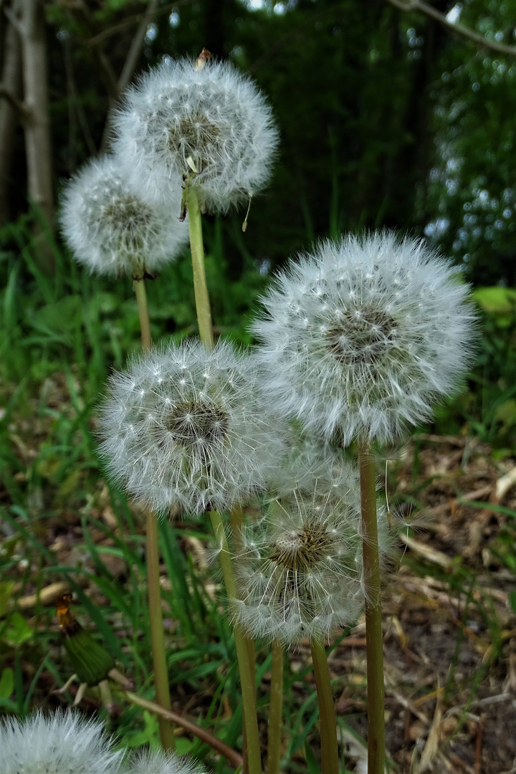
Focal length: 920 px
the dandelion stem at column 153, row 569 depth: 28 centimeters
